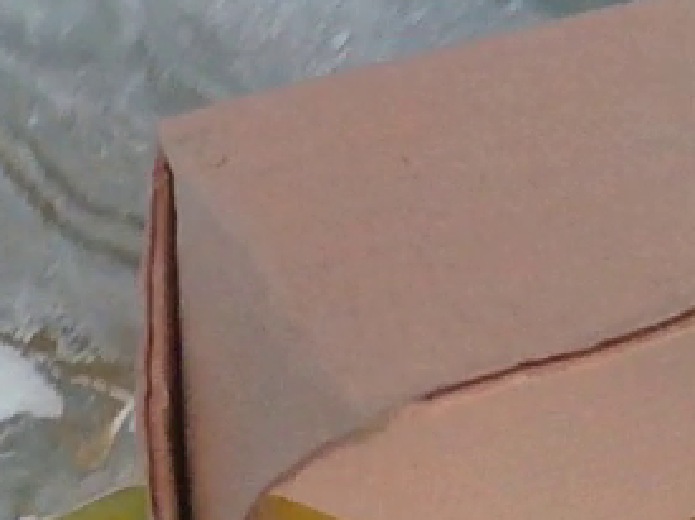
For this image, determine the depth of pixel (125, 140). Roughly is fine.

19 cm

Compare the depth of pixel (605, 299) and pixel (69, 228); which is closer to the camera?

Pixel (605, 299)

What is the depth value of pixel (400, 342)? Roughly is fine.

6 cm

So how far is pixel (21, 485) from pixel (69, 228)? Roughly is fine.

5 cm

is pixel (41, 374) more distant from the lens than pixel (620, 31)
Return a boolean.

True

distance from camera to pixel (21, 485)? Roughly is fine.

19 cm

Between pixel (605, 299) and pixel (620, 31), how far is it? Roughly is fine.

3 cm

